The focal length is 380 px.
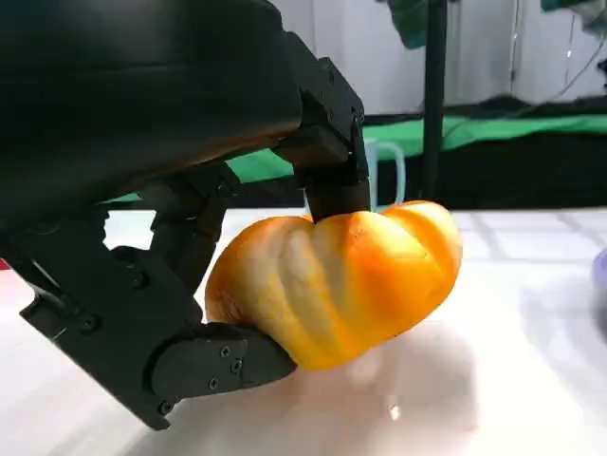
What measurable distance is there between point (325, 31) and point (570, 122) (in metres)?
1.32

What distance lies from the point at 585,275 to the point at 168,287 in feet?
0.93

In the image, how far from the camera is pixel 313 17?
152.2 centimetres

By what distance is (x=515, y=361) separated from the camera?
0.568ft

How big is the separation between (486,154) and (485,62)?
1.18m

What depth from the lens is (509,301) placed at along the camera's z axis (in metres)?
0.23

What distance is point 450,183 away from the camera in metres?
0.49

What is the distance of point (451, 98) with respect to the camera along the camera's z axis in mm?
1457

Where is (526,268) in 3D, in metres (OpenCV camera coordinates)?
(0.165, 0.029, 0.280)

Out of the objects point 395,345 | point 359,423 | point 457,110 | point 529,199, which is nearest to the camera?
point 359,423

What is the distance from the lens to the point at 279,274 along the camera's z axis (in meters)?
0.13

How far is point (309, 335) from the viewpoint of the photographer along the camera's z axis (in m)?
0.12

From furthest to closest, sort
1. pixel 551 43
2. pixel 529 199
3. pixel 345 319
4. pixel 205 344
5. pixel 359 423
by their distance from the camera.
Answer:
pixel 551 43, pixel 529 199, pixel 359 423, pixel 345 319, pixel 205 344

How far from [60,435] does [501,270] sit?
0.28 metres

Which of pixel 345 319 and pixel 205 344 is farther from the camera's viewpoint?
pixel 345 319

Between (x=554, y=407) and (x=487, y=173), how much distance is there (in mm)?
385

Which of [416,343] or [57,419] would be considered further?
[416,343]

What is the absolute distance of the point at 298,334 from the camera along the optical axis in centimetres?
12.3

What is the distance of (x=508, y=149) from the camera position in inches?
18.31

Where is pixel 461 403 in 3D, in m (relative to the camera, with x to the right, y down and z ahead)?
(0.062, 0.071, 0.151)

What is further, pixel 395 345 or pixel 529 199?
pixel 529 199

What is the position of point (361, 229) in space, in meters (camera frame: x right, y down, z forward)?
(0.018, 0.000, 0.129)

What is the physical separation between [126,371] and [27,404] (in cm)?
13.9
